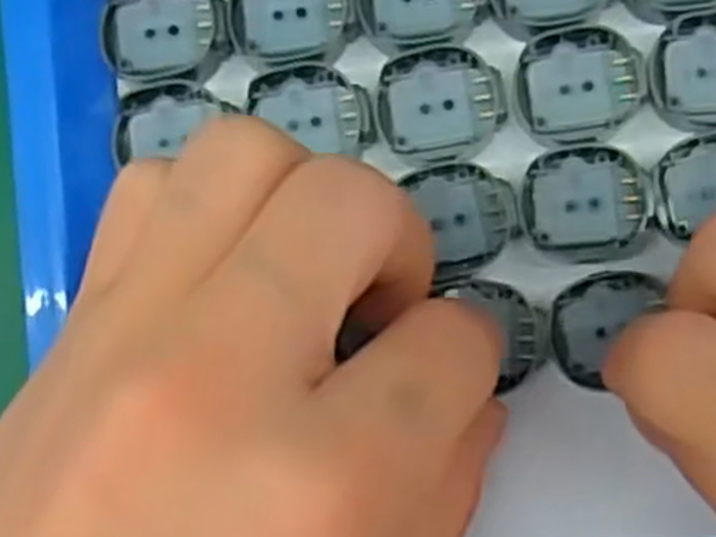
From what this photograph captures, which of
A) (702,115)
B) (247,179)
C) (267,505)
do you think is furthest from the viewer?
(702,115)

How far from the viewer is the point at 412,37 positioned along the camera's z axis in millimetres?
233

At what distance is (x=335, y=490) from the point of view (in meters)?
0.149

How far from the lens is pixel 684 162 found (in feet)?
0.741

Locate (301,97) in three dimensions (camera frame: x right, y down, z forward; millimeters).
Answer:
(-13, -39, 237)

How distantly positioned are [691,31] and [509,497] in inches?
4.38

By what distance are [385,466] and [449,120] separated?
103mm

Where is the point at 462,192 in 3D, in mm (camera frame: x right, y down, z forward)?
(23, -17, 232)

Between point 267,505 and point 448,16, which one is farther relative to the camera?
point 448,16

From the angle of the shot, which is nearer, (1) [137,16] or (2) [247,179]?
(2) [247,179]

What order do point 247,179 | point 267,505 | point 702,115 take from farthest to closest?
point 702,115, point 247,179, point 267,505

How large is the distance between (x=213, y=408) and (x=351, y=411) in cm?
2.0

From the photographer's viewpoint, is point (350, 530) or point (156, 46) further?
point (156, 46)

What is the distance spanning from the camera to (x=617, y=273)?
0.735ft

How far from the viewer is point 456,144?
234mm

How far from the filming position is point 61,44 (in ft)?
0.759

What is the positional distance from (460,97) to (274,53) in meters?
0.043

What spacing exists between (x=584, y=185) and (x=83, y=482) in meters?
0.124

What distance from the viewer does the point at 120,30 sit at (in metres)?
0.241

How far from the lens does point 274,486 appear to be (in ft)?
0.486

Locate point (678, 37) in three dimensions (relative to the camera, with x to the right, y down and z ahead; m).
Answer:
(0.071, -0.051, 0.227)

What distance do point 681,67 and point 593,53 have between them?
0.065ft
